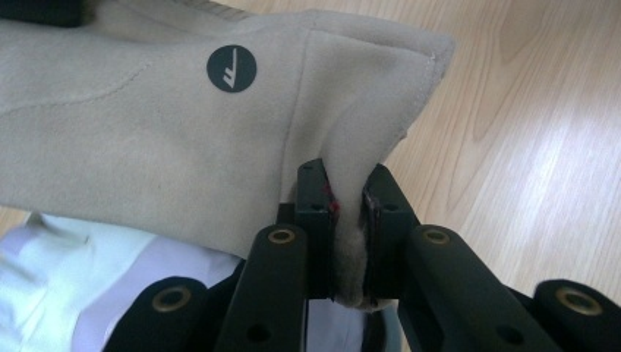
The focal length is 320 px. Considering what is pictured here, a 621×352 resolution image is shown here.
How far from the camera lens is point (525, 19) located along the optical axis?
0.712ft

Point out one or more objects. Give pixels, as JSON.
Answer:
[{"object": "round black logo", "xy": [230, 68]}]

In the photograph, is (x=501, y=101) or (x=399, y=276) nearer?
(x=399, y=276)

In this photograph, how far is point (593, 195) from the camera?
0.601 feet

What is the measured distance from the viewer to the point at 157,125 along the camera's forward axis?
0.471 ft

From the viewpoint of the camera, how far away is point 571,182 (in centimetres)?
18.8

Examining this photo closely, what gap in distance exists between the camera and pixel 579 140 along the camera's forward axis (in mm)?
192

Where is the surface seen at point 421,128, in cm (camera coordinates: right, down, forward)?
(7.6, -3.3, 22.0)

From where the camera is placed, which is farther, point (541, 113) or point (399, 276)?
point (541, 113)

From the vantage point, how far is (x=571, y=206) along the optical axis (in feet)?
0.607

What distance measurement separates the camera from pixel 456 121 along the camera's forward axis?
0.703 feet

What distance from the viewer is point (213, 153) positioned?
0.140 m

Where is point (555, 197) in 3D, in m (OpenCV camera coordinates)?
(0.146, 0.012, 0.188)

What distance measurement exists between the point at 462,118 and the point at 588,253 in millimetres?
105

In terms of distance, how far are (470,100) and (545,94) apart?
0.145 ft

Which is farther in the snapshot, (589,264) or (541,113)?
(541,113)

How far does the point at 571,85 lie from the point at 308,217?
0.216 meters

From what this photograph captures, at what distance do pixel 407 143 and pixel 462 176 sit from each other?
0.041 metres
